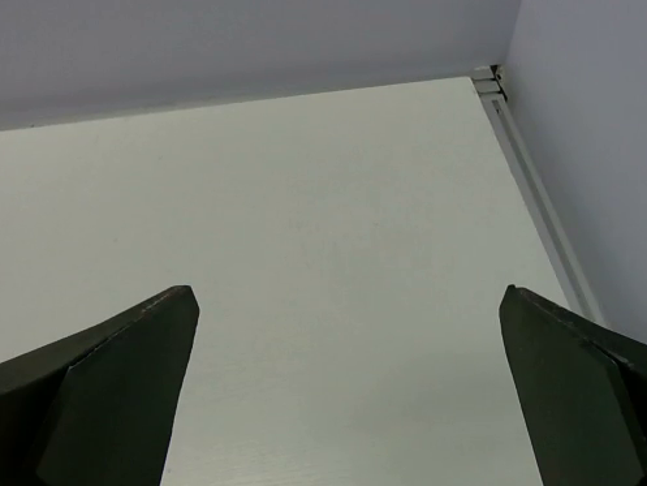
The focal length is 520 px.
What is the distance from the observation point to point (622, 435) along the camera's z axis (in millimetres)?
80

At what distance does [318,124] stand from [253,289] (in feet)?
0.85

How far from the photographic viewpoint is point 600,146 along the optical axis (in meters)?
0.53

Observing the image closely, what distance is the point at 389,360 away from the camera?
49.5 centimetres

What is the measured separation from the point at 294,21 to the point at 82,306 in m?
0.44

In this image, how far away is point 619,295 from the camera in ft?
1.71

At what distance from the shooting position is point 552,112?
62.0 centimetres

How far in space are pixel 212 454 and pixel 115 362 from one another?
0.40m

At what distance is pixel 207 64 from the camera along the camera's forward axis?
0.71 m

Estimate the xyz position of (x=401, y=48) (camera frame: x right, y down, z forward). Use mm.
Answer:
(113, -279, 724)

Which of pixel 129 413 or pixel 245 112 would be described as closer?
pixel 129 413

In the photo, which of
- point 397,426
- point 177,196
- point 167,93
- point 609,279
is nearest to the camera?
point 397,426

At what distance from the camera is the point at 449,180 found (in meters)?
0.61

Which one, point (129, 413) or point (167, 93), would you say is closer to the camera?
point (129, 413)

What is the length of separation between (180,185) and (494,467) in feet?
1.52

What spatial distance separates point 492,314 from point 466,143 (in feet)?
0.79

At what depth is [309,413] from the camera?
1.552 ft

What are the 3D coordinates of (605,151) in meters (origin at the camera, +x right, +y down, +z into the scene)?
(0.294, -0.095, 0.516)

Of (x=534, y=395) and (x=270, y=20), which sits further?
(x=270, y=20)

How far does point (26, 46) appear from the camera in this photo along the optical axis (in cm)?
66.2

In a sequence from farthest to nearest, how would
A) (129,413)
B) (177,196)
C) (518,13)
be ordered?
1. (518,13)
2. (177,196)
3. (129,413)

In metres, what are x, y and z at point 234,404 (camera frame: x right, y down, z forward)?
(-0.082, 0.149, 0.483)

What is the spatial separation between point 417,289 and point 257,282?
170 mm
